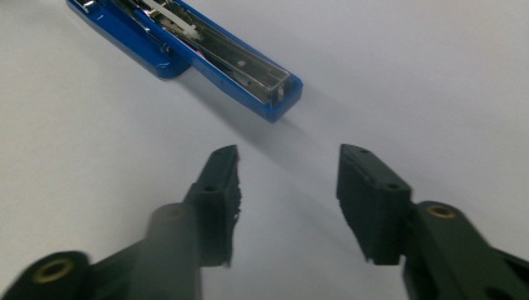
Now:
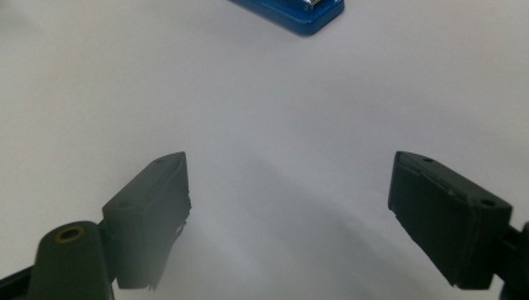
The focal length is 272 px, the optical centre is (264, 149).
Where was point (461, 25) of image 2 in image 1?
[335, 67]
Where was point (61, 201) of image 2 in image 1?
out of view
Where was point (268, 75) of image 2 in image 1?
[120, 131]
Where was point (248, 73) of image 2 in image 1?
[99, 128]
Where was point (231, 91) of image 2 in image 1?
[75, 153]
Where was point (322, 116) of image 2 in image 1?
[168, 185]
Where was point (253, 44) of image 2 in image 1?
[111, 89]
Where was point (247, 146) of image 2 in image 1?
[80, 225]
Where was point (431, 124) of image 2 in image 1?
[281, 193]
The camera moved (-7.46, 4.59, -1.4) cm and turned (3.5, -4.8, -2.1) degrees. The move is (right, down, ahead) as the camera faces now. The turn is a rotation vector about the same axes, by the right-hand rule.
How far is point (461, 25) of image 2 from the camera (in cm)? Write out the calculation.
Same point in image 1: (335, 67)
Lens distortion: small
Without the rotation = (335, 67) rotated by (-3.5, 4.8, 2.1) degrees = (361, 86)
Parallax in x = 361 - 461 = -100 px
Pixels from centre = 361 - 264 = 97 px
Depth = (focal length * move right - pixels from centre * move ahead) / parallax = (272 * (-7.46) - 97 * (-1.4)) / (-100) = (-2029.12 - (-135.8)) / (-100) = -1893.32 / (-100) = 18.9 cm
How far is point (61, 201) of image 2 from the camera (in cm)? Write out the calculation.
Same point in image 1: out of view, so can't triangulate
Depth by eye ~ 15.1 cm
